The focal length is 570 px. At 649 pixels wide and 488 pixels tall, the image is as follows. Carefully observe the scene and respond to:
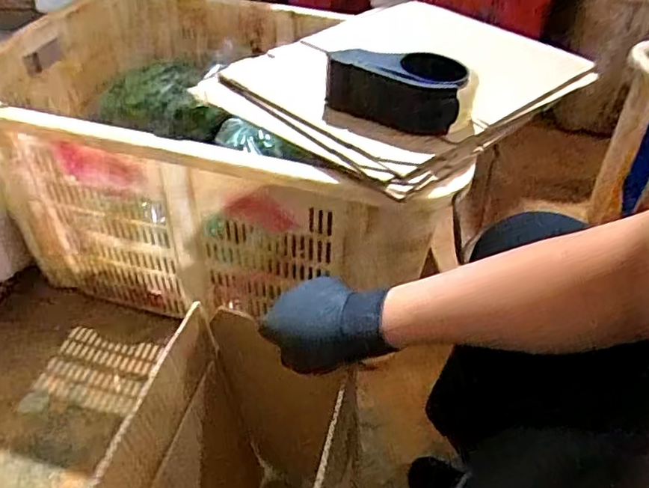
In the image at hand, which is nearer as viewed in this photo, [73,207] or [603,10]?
[73,207]

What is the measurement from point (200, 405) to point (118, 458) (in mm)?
129

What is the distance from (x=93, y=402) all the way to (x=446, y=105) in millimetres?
623

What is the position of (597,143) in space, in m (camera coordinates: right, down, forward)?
(0.638, -0.236, 1.342)

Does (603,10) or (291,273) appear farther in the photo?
(603,10)

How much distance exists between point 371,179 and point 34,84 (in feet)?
2.022

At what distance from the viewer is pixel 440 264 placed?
1.032 meters

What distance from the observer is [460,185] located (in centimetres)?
60.4

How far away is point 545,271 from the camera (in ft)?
1.291

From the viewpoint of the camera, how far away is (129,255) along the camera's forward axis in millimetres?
823

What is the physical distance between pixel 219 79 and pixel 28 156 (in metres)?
0.270

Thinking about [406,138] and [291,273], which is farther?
[291,273]

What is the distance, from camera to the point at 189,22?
1042 mm

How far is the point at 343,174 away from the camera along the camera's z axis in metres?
0.591

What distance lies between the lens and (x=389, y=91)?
60.2 centimetres

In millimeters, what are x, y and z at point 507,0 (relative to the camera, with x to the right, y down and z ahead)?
(379, -504, 1187)

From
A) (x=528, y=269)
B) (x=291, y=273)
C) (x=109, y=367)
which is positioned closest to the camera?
(x=528, y=269)

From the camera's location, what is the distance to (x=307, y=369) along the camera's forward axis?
0.465 meters

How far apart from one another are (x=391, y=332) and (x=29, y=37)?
30.24 inches

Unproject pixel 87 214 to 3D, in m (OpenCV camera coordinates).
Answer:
(-0.327, -0.041, 0.789)

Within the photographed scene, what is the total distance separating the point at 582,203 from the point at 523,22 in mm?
413

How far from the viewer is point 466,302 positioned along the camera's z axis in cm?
40.6

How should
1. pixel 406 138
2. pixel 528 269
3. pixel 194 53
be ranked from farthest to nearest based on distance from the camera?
pixel 194 53
pixel 406 138
pixel 528 269
